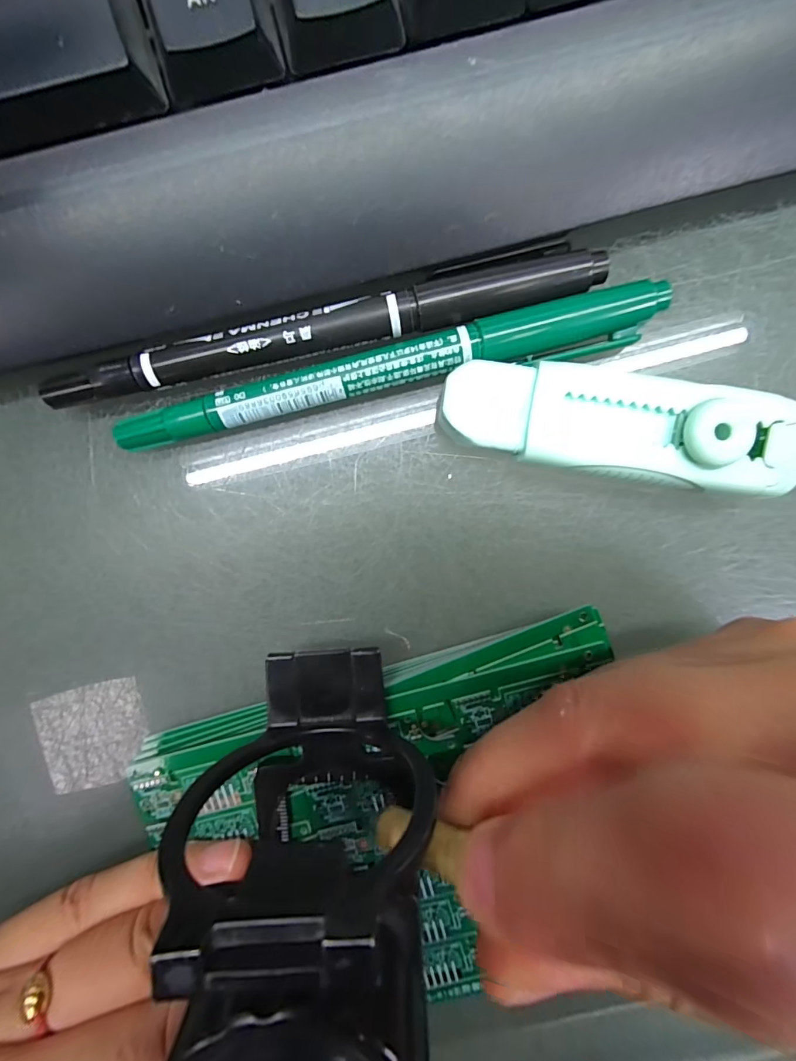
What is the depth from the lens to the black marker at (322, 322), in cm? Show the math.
Edge pixels: (46, 404), (609, 257)
Real size across the view ≈ 14.4 cm
Size in the image = √((609 − 46)² + (404 − 257)²) = 582 px
Focal length ≈ 420 px
Distance = focal length × real size ÷ size in the image = 420 × 14.4 ÷ 582 = 10.4 cm
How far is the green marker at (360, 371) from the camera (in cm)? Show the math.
Edge pixels: (113, 436), (669, 306)
Real size across the view ≈ 14.3 cm
Size in the image = √((669 − 113)² + (436 − 306)²) = 571 px
Distance = focal length × real size ÷ size in the image = 420 × 14.3 ÷ 571 = 10.5 cm
